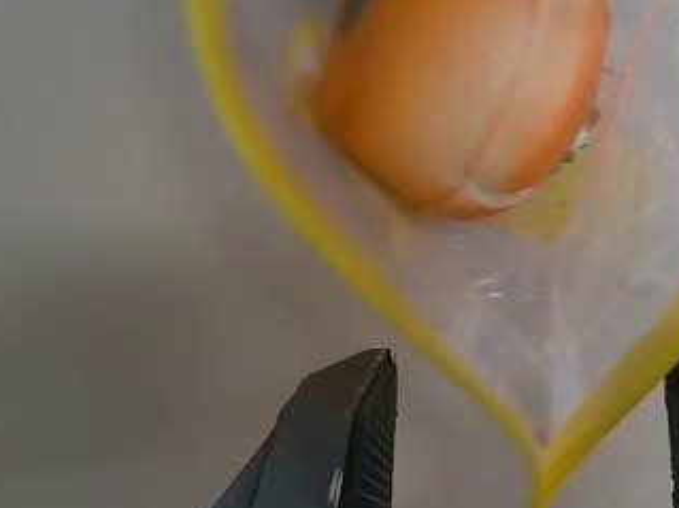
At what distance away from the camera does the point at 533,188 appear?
12.4 cm

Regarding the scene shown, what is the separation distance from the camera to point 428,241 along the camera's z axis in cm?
12.2

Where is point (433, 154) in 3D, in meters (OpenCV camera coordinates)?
(0.013, -0.014, 0.118)

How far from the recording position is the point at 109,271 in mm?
110

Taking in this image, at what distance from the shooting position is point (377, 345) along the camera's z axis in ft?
0.395

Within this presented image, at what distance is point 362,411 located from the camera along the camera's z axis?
0.081m

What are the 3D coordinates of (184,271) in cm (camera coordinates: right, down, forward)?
(-2.0, 0.2, 11.4)

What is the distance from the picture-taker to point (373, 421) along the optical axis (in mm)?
84

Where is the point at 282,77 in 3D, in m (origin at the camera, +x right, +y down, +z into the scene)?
(-0.008, -0.027, 0.130)

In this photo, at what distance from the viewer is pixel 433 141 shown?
0.384ft

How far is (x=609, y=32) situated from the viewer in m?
0.120

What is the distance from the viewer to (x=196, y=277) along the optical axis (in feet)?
0.375

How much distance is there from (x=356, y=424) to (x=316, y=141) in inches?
2.35
